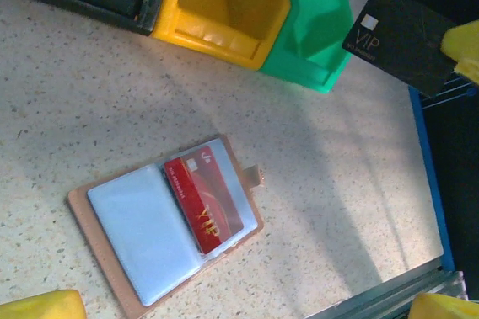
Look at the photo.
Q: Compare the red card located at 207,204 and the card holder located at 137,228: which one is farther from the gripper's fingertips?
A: The red card.
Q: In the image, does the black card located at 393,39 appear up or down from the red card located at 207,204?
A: Up.
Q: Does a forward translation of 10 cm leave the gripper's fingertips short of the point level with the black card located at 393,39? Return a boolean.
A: True
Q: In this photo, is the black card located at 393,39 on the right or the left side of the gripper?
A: Right.
